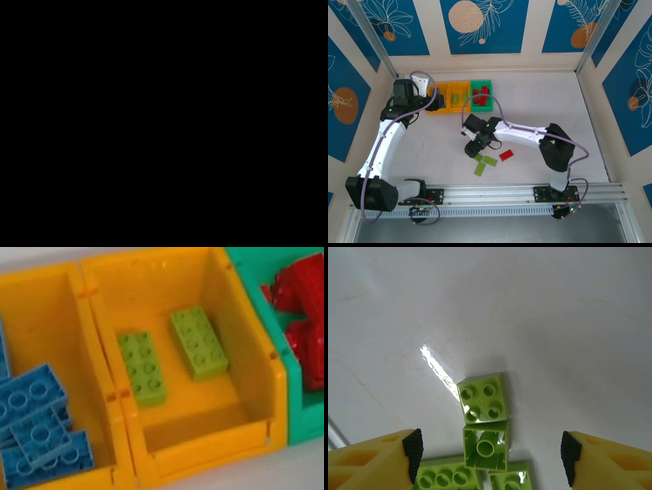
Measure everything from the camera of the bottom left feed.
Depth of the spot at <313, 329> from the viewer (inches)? 15.1 inches
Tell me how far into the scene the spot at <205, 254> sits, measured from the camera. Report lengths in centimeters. 38.6 centimeters
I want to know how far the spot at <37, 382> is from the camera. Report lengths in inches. 13.3 inches
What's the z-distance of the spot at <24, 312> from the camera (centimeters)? 38.1 centimeters
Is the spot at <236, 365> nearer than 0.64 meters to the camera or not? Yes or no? Yes
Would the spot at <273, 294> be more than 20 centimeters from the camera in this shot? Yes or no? Yes
